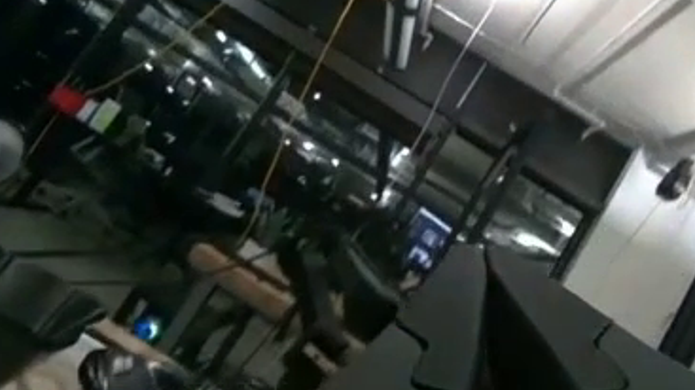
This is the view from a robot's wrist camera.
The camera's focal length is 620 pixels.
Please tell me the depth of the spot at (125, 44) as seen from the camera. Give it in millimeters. 4790 millimeters.
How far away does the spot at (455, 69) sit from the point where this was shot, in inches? 178.9 inches.
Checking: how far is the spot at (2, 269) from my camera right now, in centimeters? 35.9 centimeters.
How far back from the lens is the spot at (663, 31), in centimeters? 296.9 centimeters.
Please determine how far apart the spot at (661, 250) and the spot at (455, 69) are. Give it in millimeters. 1970 millimeters.
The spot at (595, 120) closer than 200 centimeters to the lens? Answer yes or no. No.
